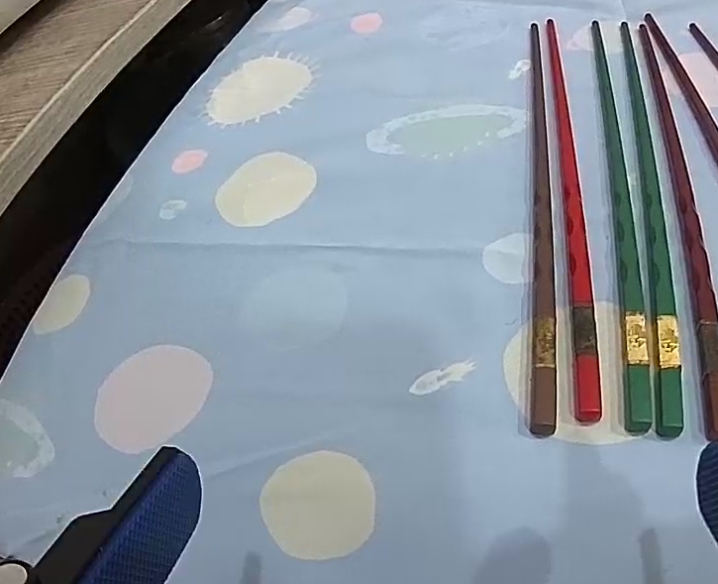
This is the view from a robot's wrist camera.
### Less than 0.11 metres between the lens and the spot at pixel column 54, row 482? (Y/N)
N

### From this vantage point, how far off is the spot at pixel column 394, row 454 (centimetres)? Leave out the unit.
17.6

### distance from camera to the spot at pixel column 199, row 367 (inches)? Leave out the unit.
8.5

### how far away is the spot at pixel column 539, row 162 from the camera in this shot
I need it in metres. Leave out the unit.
0.238

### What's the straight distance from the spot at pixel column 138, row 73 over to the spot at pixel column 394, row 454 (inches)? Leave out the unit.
23.1

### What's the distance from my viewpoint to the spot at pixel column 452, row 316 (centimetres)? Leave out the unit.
20.2

